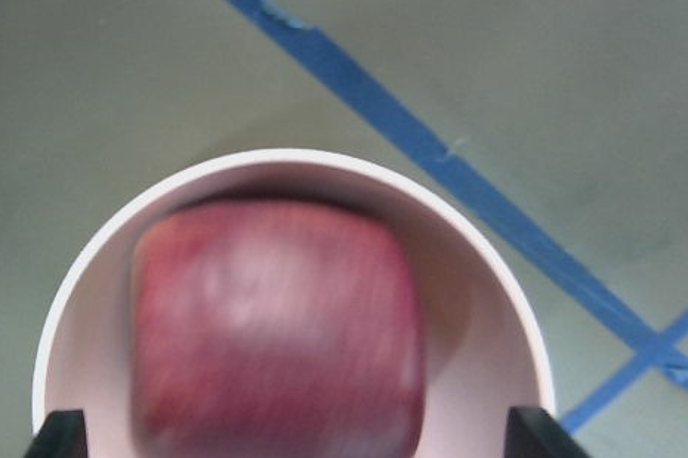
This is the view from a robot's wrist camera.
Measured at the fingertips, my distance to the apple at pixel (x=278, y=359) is 2.1cm.
